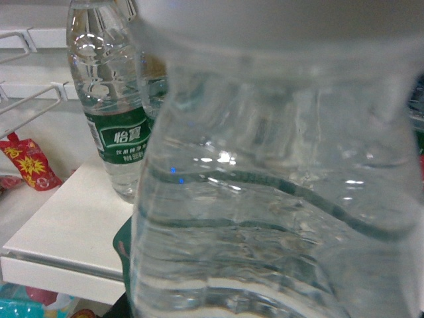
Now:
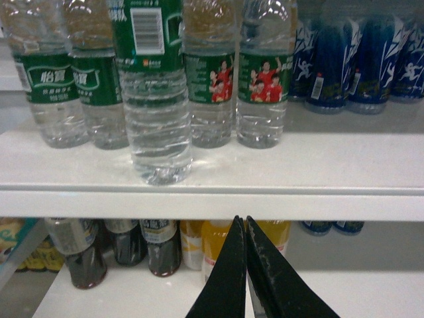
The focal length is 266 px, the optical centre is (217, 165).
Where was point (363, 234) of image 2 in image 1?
out of view
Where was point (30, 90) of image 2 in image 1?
[102, 149]
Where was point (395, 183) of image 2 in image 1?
out of view
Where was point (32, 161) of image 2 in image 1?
[105, 222]
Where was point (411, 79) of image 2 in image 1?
out of view
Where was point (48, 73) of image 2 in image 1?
[121, 133]
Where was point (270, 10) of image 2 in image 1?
out of view
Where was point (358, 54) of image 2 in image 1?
out of view
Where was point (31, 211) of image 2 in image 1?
[104, 294]
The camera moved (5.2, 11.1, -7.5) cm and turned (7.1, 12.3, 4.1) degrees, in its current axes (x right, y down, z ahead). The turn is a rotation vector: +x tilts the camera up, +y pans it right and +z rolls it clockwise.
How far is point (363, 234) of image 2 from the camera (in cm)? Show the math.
Same point in image 1: out of view, so can't triangulate
Depth by eye ≈ 61.9 cm
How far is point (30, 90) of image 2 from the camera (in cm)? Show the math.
Same point in image 1: (102, 149)
Lens distortion: small
Corrected for the turn = (102, 149) rotated by (-7.1, -12.3, -4.1) degrees = (26, 194)
Shift in y = 194 − 90 = 104 px
Pixels from centre = 194 − 165 = 29 px
Depth = (focal length × move down − pixels from centre × move ahead) / shift = (266 × 11.1 − 29 × (-7.5)) / 104 = (2952.6 − (-217.5)) / 104 = 3170.1 / 104 = 30.5 cm
